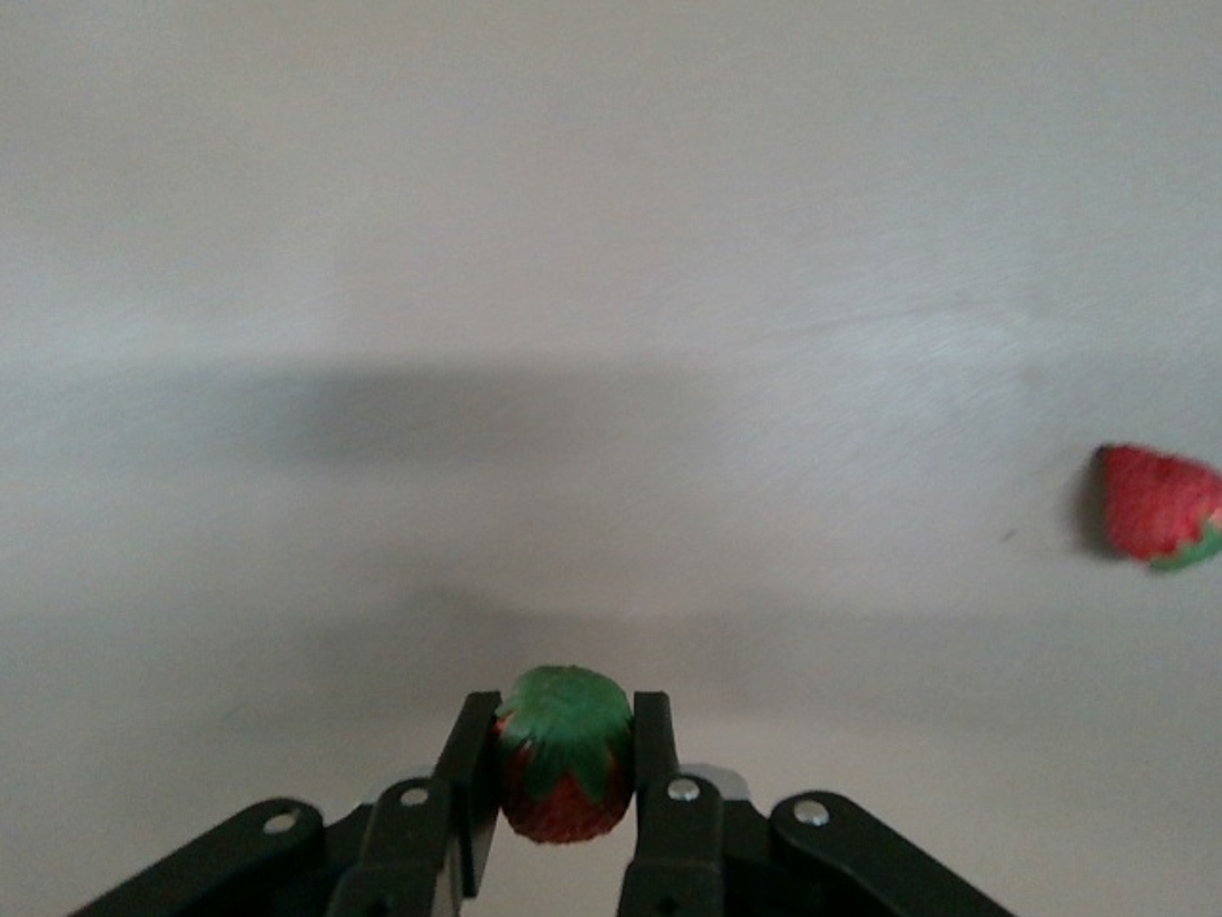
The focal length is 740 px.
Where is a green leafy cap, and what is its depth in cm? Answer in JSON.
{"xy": [566, 757], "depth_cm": 13.3}
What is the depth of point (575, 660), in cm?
22.7
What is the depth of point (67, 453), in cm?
22.5
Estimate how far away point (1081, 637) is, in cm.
22.0
